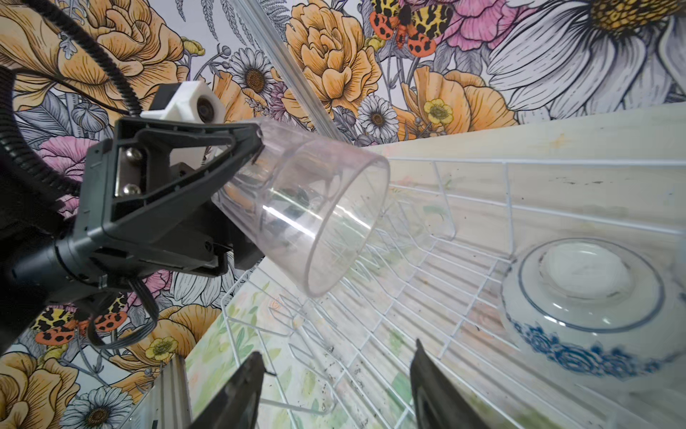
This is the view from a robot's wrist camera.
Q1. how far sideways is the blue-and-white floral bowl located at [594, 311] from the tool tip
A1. right: 172 millimetres

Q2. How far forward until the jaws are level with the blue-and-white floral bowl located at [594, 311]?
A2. 55 millimetres

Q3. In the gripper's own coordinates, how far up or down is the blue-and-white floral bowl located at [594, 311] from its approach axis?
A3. down: 30 millimetres

